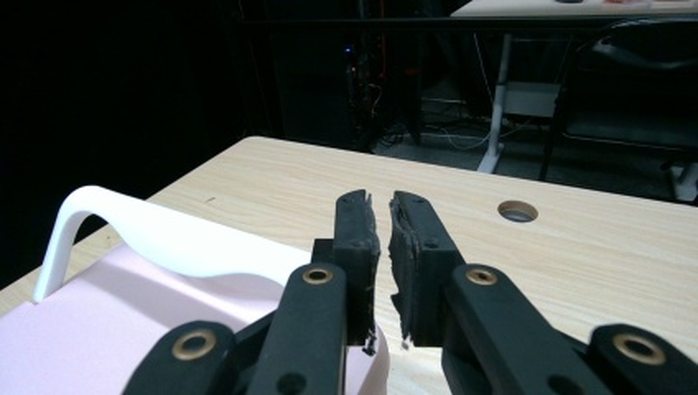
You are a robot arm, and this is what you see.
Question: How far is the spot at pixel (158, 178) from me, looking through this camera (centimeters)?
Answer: Approx. 121.6 cm

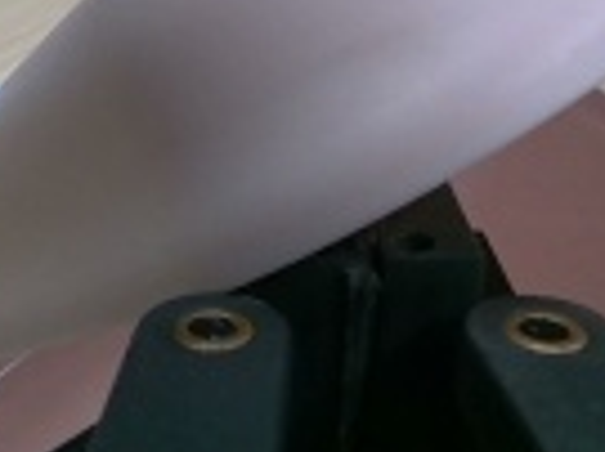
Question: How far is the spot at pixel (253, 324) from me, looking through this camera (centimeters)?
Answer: Approx. 7.5 cm

